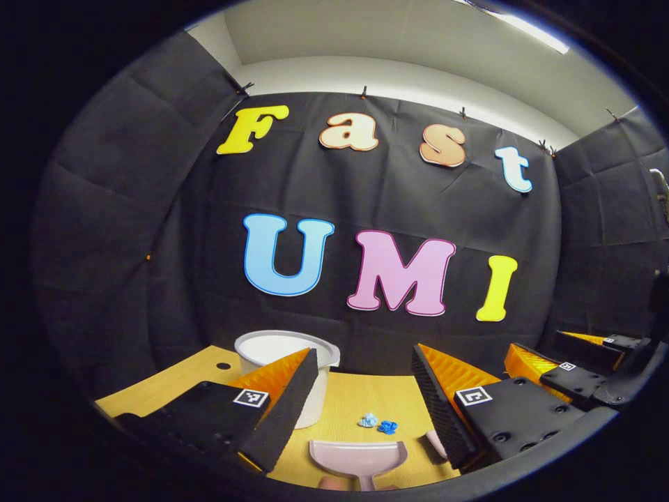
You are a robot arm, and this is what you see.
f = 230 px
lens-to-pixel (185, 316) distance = 30 in
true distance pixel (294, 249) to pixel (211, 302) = 17 in
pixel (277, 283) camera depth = 28 in
